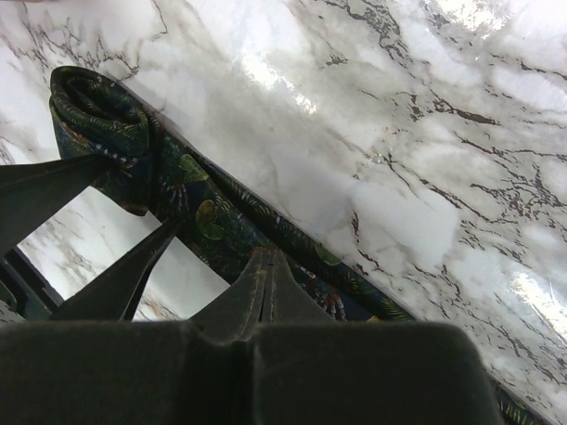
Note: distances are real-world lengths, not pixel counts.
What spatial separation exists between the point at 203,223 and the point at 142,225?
2.34 inches

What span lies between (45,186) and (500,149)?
17.9 centimetres

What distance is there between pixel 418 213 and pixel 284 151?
2.38 inches

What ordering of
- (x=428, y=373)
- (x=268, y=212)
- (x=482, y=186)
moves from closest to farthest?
(x=428, y=373) → (x=482, y=186) → (x=268, y=212)

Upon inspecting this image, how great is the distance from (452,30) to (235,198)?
110mm

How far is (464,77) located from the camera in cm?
11.6

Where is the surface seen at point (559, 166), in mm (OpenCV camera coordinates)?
(86, -14, 112)

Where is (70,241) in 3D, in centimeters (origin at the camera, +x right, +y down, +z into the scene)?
(-15.9, 2.2, 26.9)

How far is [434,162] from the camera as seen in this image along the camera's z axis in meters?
0.129

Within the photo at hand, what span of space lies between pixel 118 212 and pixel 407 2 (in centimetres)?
19.5

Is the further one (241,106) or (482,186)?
(241,106)

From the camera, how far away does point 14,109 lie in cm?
24.6

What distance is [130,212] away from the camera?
20.5 cm

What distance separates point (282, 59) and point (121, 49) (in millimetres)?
93

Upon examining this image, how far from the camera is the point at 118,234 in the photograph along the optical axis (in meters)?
0.236

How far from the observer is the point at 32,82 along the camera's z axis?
0.227m

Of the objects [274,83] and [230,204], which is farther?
[230,204]

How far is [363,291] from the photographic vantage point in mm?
157

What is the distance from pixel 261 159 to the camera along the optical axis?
164 mm

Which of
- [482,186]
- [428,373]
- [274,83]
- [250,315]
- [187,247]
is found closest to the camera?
[428,373]

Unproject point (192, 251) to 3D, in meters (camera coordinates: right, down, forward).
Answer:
(-0.049, 0.021, 0.196)

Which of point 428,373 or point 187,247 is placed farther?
point 187,247

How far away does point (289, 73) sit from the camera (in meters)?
0.144
